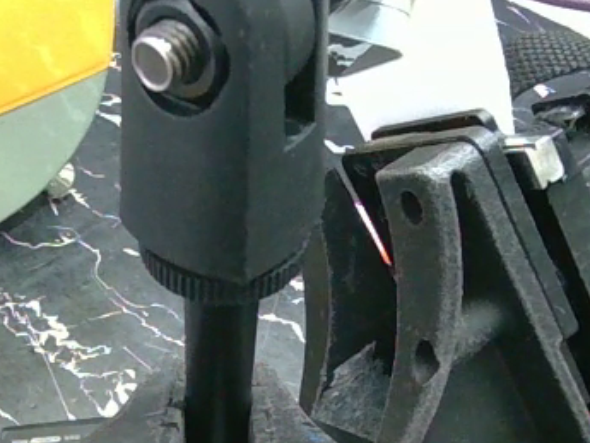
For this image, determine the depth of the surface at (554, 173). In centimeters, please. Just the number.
15.3
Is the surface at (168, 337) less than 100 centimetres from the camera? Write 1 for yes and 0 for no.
1
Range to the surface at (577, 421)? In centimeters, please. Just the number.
15.6
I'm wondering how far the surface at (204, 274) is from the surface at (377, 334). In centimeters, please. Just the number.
12.5
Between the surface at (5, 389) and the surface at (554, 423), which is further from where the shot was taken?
surface at (5, 389)
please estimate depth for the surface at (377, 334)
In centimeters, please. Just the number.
20.7
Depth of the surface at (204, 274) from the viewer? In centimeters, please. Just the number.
8.9
